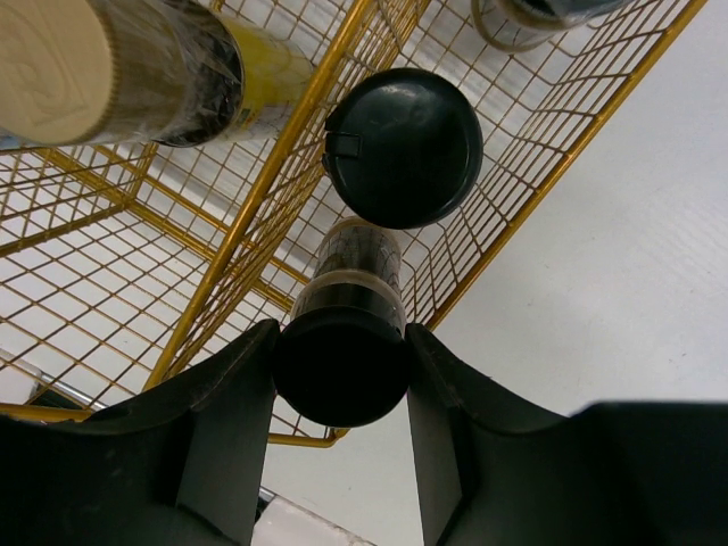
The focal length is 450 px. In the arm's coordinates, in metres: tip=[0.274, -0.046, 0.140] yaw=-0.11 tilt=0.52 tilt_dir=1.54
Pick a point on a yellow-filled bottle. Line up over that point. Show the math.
Yellow-filled bottle: pixel (125, 68)
Going straight down, the gripper lands at: (342, 330)
Offset right in the picture ≈ -0.029 m
Offset up in the picture ≈ 0.075 m
Picture right, in the arm's axes = (cos(yaw), sin(yaw)) = (cos(-0.11), sin(-0.11)) = (0.994, -0.110)
Picture up, in the arm's axes = (-sin(yaw), cos(yaw)) = (0.110, 0.994)
Move = offset right × picture right + offset up × picture up = -0.029 × (0.994, -0.110) + 0.075 × (0.110, 0.994) = (-0.021, 0.078) m
Goal = tip + move = (0.274, -0.046) + (-0.021, 0.078) = (0.253, 0.032) m
Distance to move = √((-0.021)² + 0.078²) = 0.081 m
Lined up already (within 0.02 m)? 0.081 ≥ 0.02, so no
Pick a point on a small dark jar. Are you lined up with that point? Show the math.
Small dark jar: pixel (345, 273)
Going straight down, the gripper lands at: (342, 330)
Offset right in the picture ≈ 0.000 m
Offset up in the picture ≈ 0.017 m
Picture right, in the arm's axes = (cos(yaw), sin(yaw)) = (cos(-0.11), sin(-0.11)) = (0.994, -0.110)
Picture up, in the arm's axes = (-sin(yaw), cos(yaw)) = (0.110, 0.994)
Move = offset right × picture right + offset up × picture up = 0.000 × (0.994, -0.110) + 0.017 × (0.110, 0.994) = (0.002, 0.017) m
Goal = tip + move = (0.274, -0.046) + (0.002, 0.017) = (0.276, -0.029) m
Distance to move = √(0.002² + 0.017²) = 0.017 m
Lined up (within 0.02 m)? 0.017 < 0.02, so yes
